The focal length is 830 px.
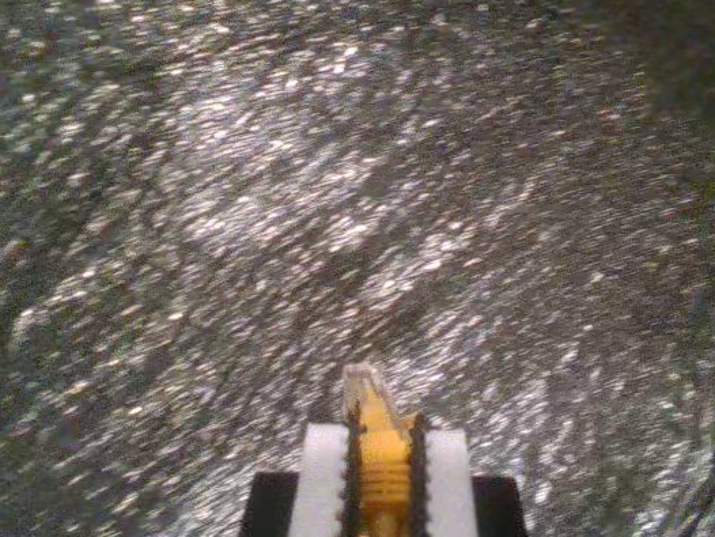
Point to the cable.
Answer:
(385, 465)

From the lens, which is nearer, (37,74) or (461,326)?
(37,74)

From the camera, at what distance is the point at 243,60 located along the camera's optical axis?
0.723ft

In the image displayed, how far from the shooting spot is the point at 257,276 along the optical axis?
0.755 feet

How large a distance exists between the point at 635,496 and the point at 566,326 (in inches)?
2.50

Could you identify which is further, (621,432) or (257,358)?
(621,432)

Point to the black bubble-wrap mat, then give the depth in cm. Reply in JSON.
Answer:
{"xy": [220, 214], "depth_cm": 22.5}

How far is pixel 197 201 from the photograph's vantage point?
22.4 centimetres

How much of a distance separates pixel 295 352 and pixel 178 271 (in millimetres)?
40

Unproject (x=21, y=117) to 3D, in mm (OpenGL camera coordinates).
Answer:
(-84, 38, -211)

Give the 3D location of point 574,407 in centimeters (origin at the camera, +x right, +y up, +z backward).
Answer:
(6.8, -4.3, -25.6)

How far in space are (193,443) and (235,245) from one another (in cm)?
5.7

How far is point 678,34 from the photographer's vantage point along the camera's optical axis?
243mm

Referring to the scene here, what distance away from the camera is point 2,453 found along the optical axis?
8.85 inches

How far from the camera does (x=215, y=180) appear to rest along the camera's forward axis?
22.4 cm

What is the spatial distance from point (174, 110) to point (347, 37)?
5.0 centimetres

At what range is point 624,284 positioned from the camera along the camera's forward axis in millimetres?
254

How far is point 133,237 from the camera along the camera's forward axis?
222 mm

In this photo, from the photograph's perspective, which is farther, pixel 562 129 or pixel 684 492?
pixel 684 492
